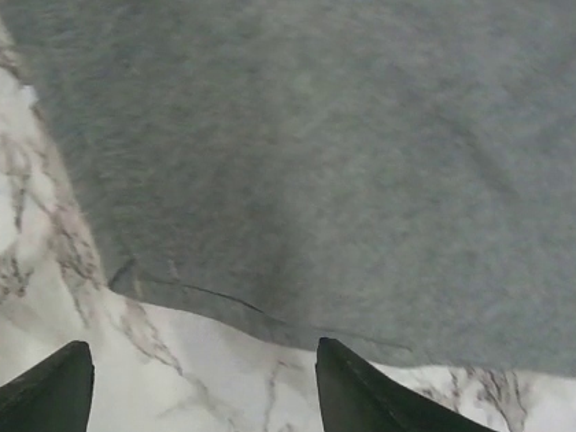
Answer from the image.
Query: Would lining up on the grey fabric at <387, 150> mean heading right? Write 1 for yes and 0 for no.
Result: 1
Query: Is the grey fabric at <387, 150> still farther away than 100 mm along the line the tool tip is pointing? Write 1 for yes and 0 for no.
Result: 0
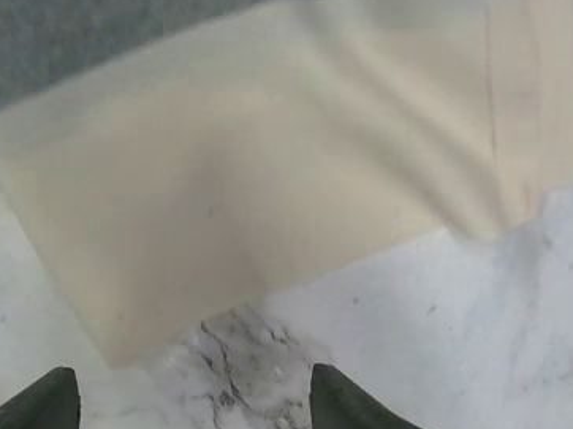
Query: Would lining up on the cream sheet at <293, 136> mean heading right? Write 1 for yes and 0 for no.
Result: 1
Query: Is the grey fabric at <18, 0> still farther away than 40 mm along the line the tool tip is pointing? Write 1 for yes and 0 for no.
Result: 1
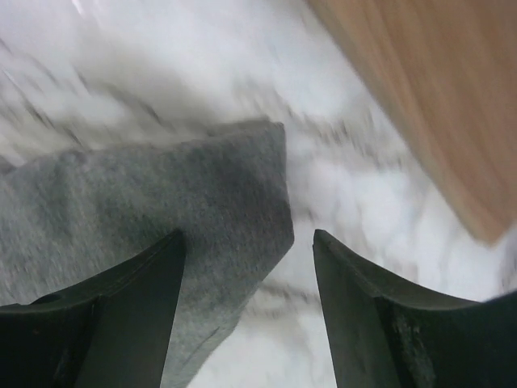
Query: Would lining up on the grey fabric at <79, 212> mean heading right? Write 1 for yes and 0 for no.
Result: 0
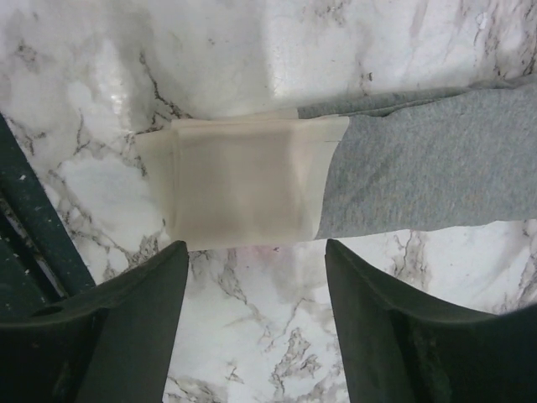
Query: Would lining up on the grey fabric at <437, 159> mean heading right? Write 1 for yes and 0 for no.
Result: 1
